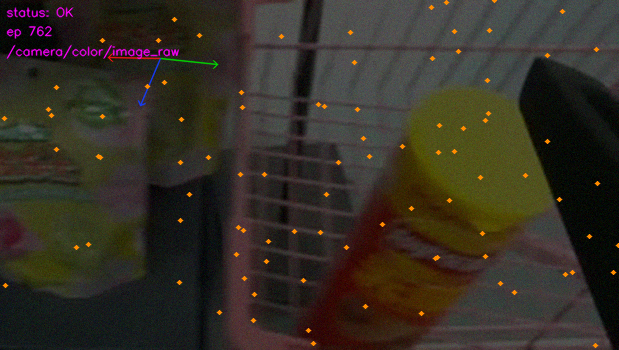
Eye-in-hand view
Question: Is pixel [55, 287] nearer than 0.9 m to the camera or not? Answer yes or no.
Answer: yes

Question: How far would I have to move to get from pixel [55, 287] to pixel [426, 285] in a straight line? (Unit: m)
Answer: 0.330 m

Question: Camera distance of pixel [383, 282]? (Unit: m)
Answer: 0.413 m

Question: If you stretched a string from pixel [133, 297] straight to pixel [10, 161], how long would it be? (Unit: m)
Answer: 0.154 m

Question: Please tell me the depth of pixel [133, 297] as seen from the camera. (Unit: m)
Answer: 0.624 m

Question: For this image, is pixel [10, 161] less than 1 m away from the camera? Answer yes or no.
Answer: yes

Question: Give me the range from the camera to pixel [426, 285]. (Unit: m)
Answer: 0.404 m

